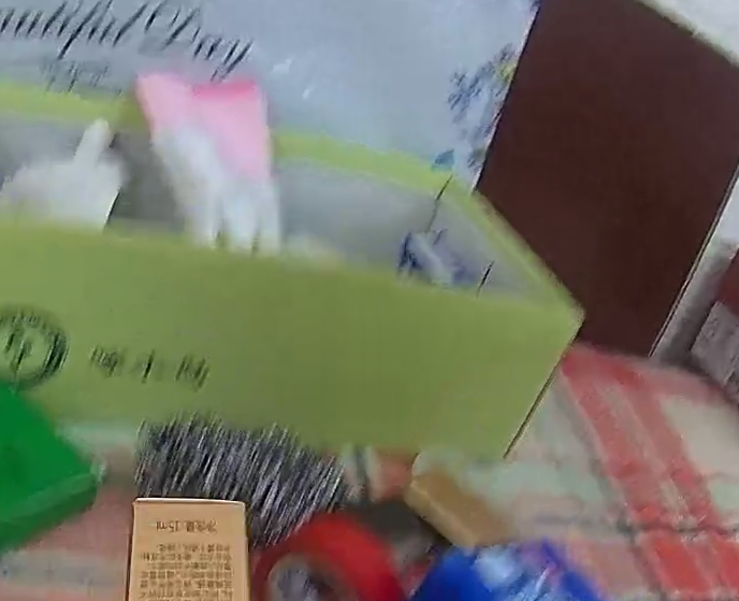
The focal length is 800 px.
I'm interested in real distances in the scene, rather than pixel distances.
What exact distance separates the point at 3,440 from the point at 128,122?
0.204 meters

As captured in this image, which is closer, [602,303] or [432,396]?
[432,396]

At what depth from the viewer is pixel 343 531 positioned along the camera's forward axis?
0.241 metres

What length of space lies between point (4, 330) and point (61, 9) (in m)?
0.187

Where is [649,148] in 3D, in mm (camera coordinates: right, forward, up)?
(193, 520, 109)

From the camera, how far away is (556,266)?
542 mm

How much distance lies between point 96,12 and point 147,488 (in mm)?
246

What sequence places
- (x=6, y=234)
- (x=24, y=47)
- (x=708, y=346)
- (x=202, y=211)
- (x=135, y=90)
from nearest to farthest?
1. (x=6, y=234)
2. (x=202, y=211)
3. (x=24, y=47)
4. (x=135, y=90)
5. (x=708, y=346)

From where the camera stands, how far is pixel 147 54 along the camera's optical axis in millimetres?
391

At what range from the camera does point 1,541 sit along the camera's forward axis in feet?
0.743

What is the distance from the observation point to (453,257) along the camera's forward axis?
1.462 ft

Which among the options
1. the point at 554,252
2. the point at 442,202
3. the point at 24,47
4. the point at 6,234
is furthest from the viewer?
the point at 554,252

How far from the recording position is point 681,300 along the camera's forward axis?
1.956ft

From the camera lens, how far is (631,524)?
39.5 centimetres

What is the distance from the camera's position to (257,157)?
40.6 centimetres

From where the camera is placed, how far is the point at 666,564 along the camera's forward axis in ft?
1.242

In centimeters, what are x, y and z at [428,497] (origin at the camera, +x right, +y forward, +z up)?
(2.4, 30.8, -7.6)

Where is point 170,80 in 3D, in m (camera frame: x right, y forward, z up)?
(-0.096, 0.392, 0.116)

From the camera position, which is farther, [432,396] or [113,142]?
[113,142]

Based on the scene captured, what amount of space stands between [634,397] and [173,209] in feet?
1.081

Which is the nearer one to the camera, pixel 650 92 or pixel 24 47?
pixel 24 47

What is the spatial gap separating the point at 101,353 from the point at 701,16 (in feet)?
1.518

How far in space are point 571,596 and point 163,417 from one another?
173mm
